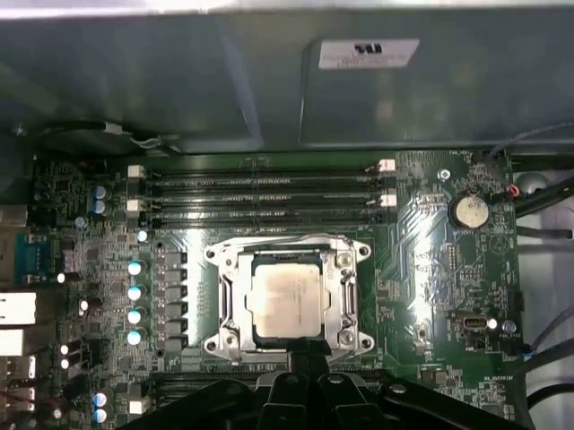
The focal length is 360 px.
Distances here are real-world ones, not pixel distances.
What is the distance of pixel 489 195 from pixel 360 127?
0.10m

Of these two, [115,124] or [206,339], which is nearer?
[115,124]

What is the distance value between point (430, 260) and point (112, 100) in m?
0.20

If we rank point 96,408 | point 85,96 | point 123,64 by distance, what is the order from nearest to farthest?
point 123,64 < point 85,96 < point 96,408

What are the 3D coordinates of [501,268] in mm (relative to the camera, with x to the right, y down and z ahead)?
(135, 31, 220)

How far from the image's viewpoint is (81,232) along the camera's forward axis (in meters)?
0.23

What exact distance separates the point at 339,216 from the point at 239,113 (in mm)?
90

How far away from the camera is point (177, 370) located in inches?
8.56

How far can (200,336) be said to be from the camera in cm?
21.9

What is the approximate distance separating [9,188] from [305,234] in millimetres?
177

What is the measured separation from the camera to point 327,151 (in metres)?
0.22

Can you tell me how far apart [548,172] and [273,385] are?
0.794 ft

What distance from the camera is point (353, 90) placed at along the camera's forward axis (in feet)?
0.47

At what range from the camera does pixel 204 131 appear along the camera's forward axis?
0.20 m

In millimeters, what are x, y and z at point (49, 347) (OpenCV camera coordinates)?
(-145, 78, 215)

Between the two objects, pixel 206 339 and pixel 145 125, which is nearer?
pixel 145 125

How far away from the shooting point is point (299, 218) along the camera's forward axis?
222mm

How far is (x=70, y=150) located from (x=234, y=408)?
0.18 meters

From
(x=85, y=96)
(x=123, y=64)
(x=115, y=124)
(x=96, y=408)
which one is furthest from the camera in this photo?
(x=96, y=408)

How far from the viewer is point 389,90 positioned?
0.473 ft

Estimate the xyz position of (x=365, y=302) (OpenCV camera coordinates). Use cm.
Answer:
(4.9, 5.1, 21.9)

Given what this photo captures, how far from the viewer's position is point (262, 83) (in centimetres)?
13.7

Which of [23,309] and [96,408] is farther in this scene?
[96,408]
